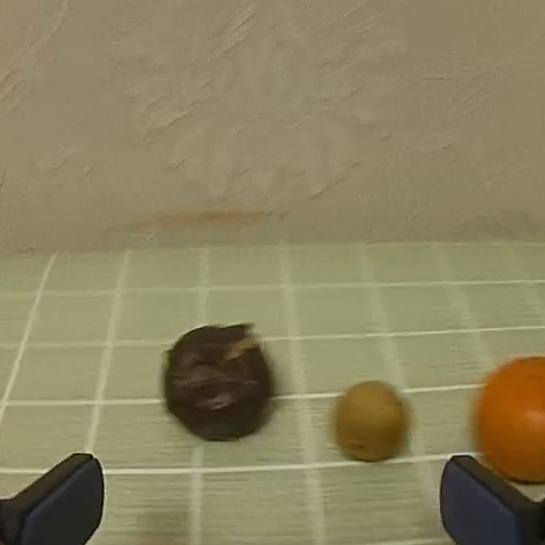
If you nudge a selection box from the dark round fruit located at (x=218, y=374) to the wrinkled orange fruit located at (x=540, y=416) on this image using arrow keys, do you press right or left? Right.
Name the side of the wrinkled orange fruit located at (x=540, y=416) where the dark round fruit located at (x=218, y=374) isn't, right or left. Right.
